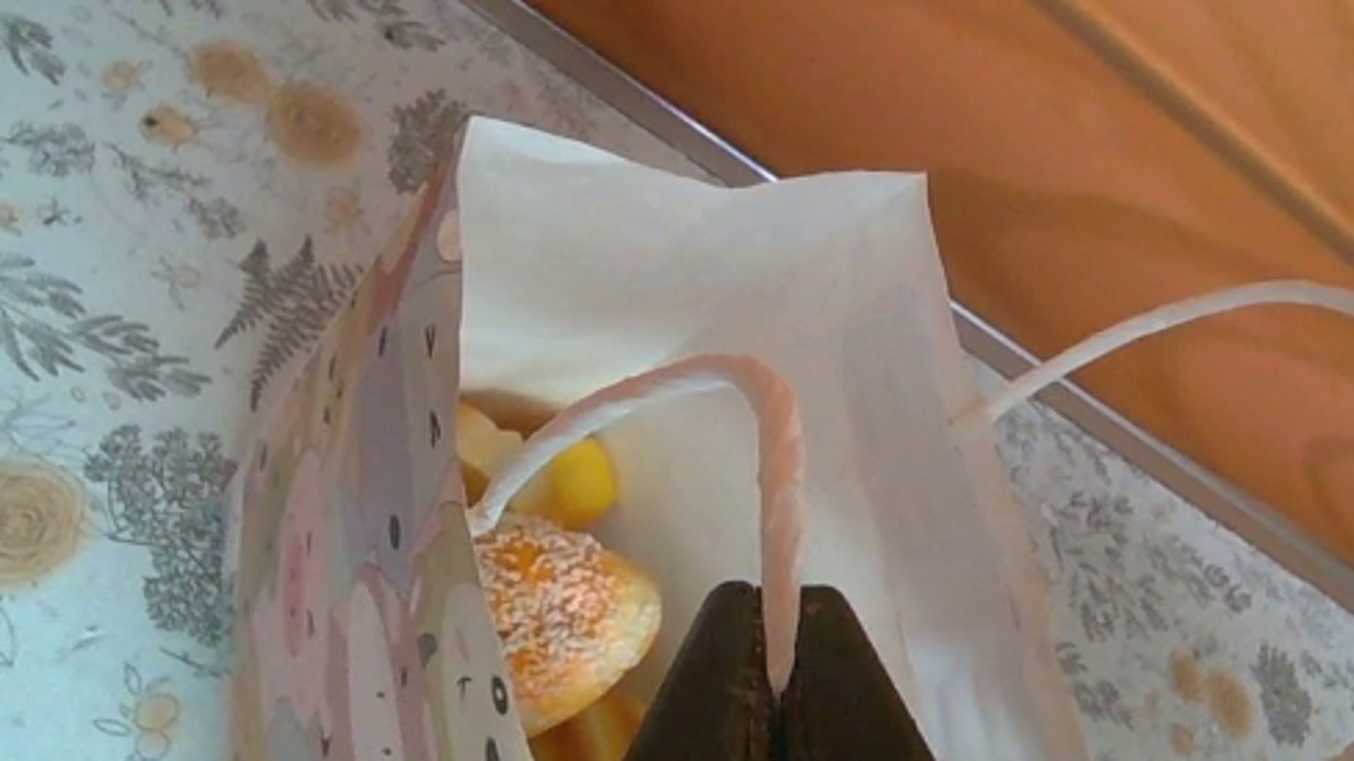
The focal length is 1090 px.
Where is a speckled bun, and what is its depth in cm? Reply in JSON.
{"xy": [574, 610], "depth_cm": 26.3}
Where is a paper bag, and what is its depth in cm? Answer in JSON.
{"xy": [557, 267], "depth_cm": 24.9}
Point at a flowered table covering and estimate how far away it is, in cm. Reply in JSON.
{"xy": [161, 101], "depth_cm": 43.3}
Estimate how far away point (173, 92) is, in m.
0.44
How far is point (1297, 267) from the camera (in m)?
0.61
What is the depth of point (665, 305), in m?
0.27
